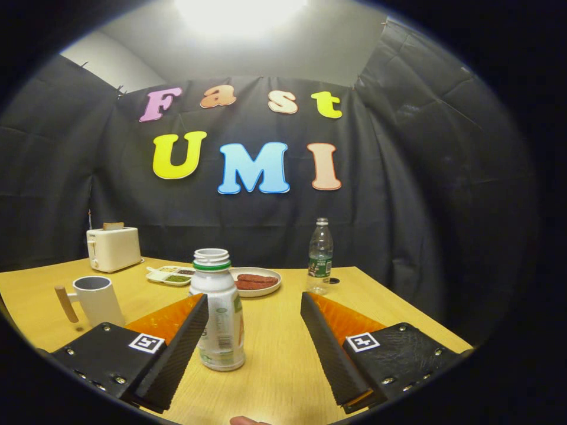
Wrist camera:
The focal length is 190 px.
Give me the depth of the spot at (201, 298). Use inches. 4.9
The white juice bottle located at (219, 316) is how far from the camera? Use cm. 14.8
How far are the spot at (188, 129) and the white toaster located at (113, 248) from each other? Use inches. 28.3
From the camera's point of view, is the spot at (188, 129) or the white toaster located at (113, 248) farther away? spot at (188, 129)
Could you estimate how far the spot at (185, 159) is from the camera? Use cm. 79.3
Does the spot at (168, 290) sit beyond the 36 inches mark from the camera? no
